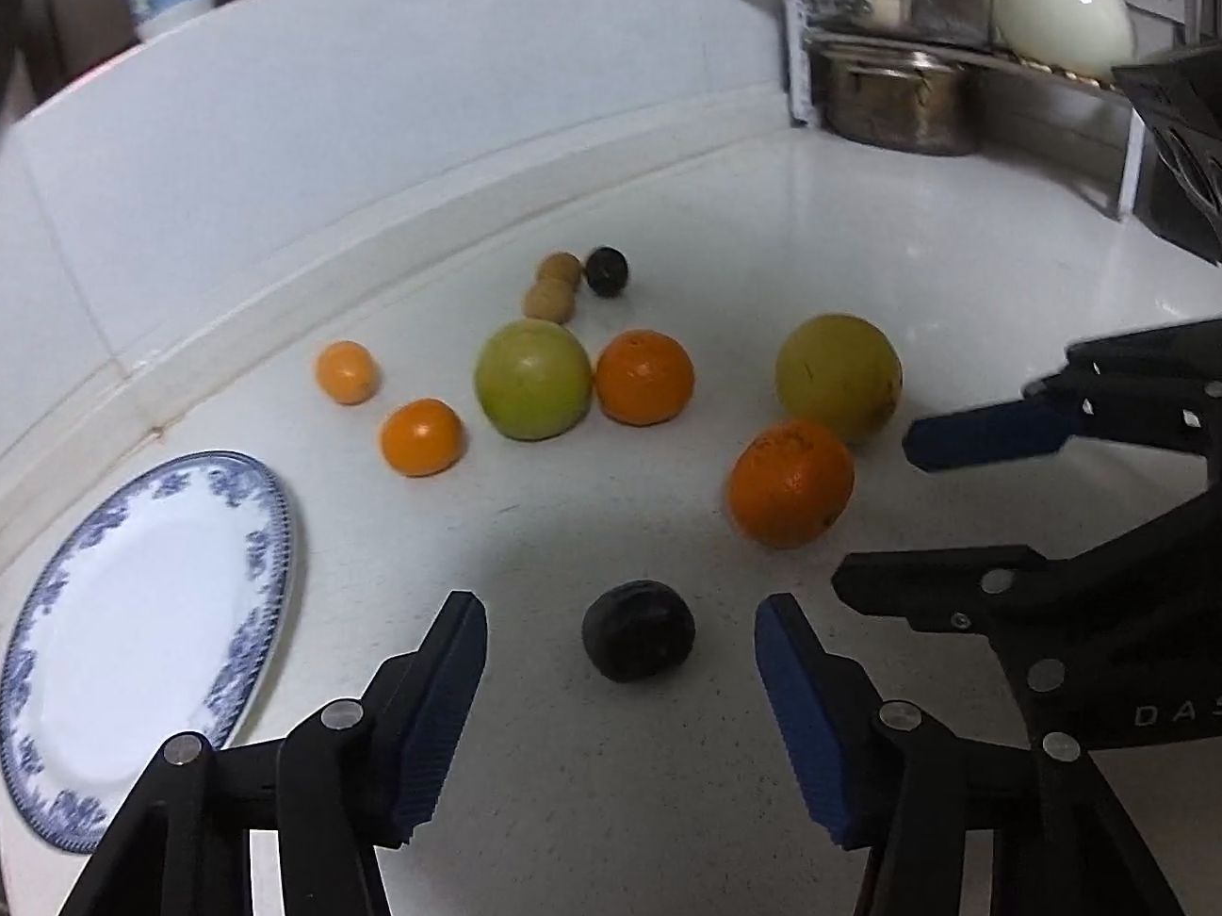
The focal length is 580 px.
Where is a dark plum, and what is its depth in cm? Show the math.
Pixel: (637, 629)
Opposite edges: (588, 656), (687, 606)
Span in the image = √((687 − 588)² + (656 − 606)²) = 111 px
Real span ≈ 3.0 cm
Distance = focal length × real span ÷ span in the image = 580 × 3.0 ÷ 111 = 15.7 cm
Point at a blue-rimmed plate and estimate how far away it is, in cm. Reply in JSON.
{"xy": [147, 646], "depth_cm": 17.6}
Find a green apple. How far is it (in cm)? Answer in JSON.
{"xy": [533, 380], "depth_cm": 21.8}
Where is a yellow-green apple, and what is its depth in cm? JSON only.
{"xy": [837, 380], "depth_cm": 18.6}
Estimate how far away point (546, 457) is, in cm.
23.1
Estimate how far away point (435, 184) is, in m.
0.39
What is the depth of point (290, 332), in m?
0.35
